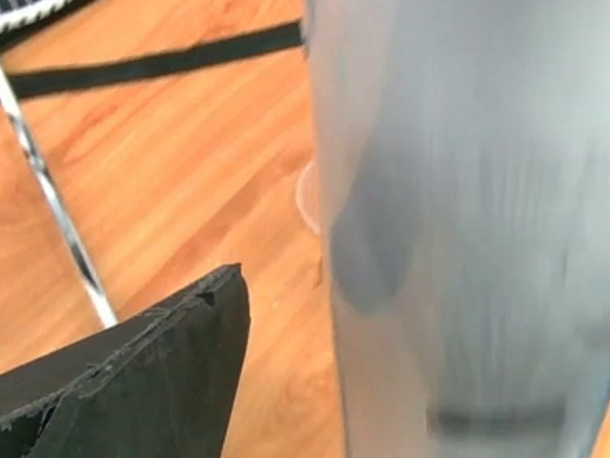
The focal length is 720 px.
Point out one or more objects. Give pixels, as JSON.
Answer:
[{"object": "tube", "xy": [485, 124]}]

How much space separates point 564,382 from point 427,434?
2.7cm

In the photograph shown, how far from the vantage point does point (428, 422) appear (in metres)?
0.130

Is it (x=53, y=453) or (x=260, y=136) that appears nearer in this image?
(x=53, y=453)

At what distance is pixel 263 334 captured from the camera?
40.6cm

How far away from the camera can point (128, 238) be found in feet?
1.387

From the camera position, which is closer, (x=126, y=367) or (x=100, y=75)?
(x=126, y=367)

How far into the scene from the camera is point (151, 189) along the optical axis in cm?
43.9

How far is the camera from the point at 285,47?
500 mm

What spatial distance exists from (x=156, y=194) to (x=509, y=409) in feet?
1.114

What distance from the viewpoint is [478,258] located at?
101mm

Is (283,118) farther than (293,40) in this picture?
No

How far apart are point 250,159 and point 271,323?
10.6 cm

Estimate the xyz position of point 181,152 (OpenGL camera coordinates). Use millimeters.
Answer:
(-72, 46, -452)

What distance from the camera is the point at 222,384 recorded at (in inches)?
5.47

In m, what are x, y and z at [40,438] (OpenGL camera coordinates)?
(-0.027, -0.022, -0.082)

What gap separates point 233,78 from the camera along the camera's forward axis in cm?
48.3

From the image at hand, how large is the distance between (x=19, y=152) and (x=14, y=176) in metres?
0.015
